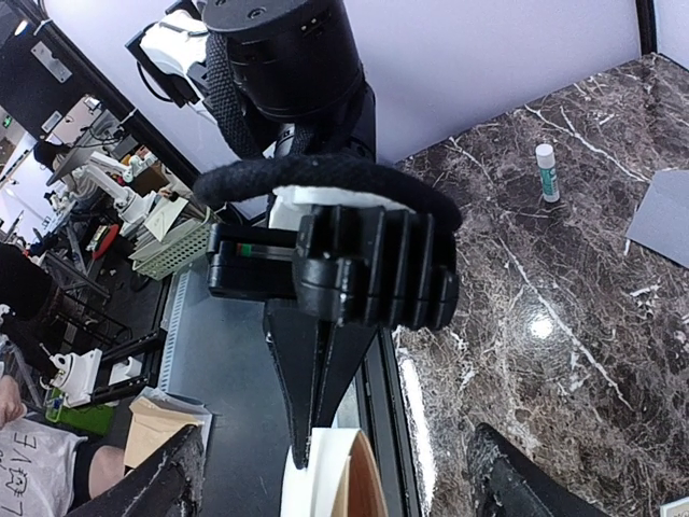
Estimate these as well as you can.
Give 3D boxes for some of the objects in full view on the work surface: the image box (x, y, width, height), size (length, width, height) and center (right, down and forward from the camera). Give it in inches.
- glue stick: [536, 144, 24, 58], [1.0, 0.7, 3.4], [10.7, -4.3, 17.0] in

